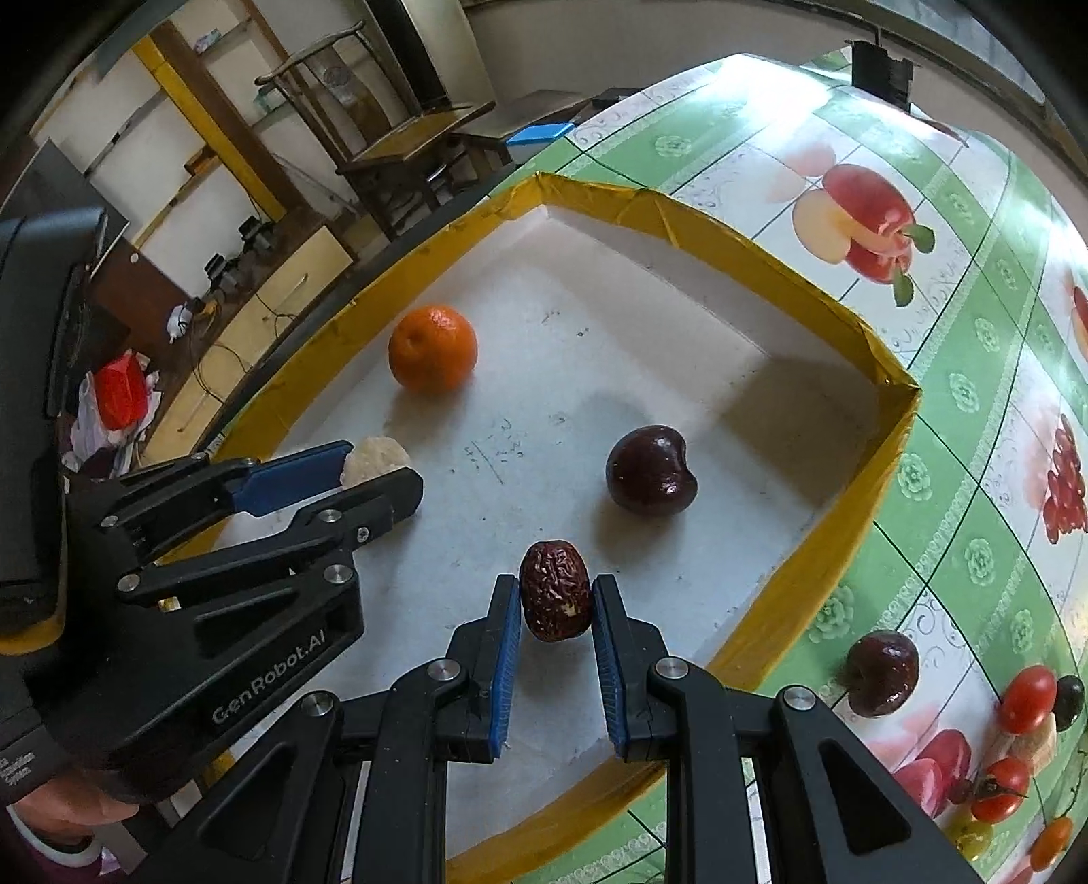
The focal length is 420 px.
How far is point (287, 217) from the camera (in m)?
1.266
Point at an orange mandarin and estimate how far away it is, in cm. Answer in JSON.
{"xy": [432, 349], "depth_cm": 14.5}
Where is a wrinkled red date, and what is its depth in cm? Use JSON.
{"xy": [555, 592], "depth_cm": 11.0}
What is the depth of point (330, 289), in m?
1.347
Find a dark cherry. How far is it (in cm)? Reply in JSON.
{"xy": [651, 471], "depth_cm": 12.3}
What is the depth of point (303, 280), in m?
1.240
